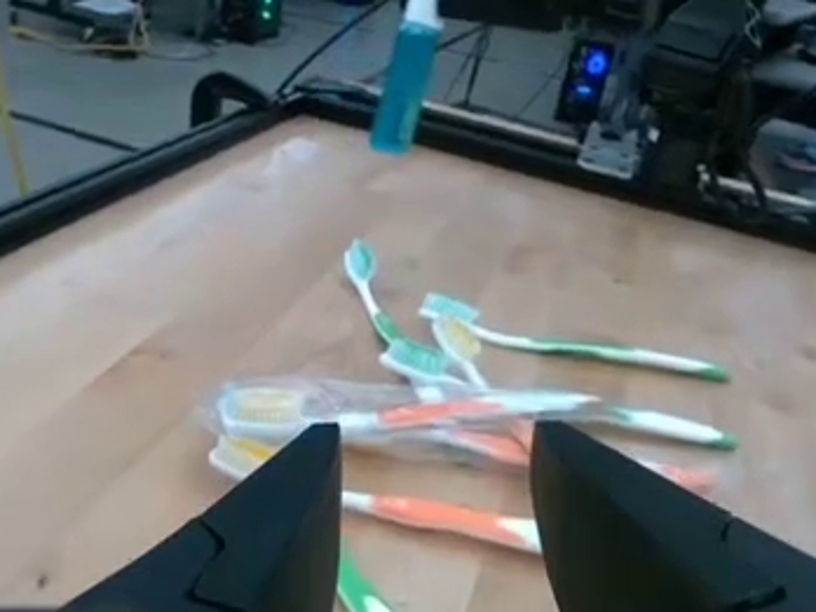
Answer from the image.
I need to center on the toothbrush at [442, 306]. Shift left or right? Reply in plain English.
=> To line up with the toothbrush at [442, 306], the gripper must shift right.
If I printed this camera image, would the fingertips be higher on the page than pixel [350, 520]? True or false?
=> True.
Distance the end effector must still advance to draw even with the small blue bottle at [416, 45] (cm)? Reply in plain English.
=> The forward distance from the fingertips along the approach axis to the small blue bottle at [416, 45] is 34 centimetres.
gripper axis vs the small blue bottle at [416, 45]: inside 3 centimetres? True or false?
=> false
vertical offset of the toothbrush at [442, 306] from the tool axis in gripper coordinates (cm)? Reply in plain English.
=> In the gripper's own frame, the vertical correction needed to align with the toothbrush at [442, 306] is 9 centimetres down.
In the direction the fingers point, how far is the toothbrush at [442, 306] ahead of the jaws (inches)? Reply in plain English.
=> In the gripper's forward direction, the gap from the tips to the toothbrush at [442, 306] measures 12 inches.
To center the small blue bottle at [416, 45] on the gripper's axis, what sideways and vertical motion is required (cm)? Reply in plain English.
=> Aligning the claw with the small blue bottle at [416, 45] in the gripper's own frame takes 2 centimetres right and 5 centimetres up.
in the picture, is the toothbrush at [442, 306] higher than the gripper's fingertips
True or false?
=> True.
